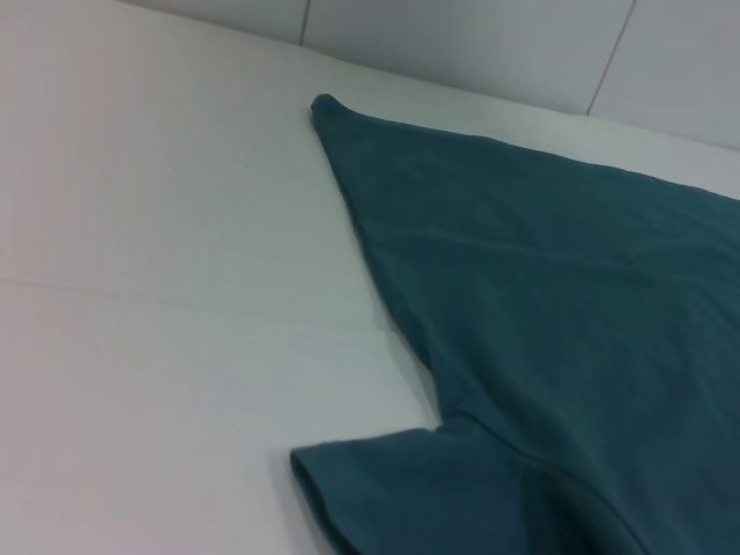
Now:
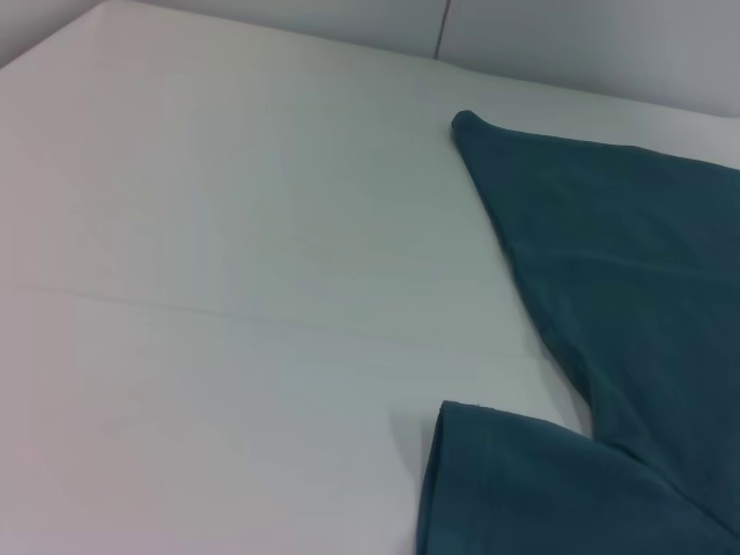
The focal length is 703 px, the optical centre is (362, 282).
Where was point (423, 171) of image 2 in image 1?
[280, 151]
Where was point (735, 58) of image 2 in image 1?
[581, 59]
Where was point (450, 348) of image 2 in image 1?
[296, 322]
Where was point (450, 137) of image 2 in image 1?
[309, 119]
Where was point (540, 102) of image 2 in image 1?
[401, 92]
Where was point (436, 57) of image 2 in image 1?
[301, 43]
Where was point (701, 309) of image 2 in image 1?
[540, 285]
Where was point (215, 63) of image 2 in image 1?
[57, 32]
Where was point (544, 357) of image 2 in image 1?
[390, 330]
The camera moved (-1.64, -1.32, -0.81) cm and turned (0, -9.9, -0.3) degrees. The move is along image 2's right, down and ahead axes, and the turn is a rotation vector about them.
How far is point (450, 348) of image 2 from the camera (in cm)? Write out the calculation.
Match in image 1: (296, 322)
Lens distortion: small
Corrected for the turn = (296, 322) rotated by (0, 9.9, 0.3) degrees = (418, 322)
Parallax in x = 418 - 450 = -32 px
Pixels from centre = 418 - 362 = 56 px
Depth = (focal length * move right - pixels from centre * move ahead) / parallax = (703 * (-1.64) - 56 * (-0.81)) / (-32) = (-1152.92 - (-45.36)) / (-32) = -1107.56 / (-32) = 34.6 cm
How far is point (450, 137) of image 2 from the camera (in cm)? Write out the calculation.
Match in image 1: (309, 119)
Lens distortion: small
Corrected for the turn = (309, 119) rotated by (0, 9.9, 0.3) degrees = (432, 119)
Parallax in x = 432 - 450 = -18 px
Pixels from centre = 432 - 362 = 70 px
Depth = (focal length * move right - pixels from centre * move ahead) / parallax = (703 * (-1.64) - 70 * (-0.81)) / (-18) = (-1152.92 - (-56.7)) / (-18) = -1096.22 / (-18) = 60.9 cm
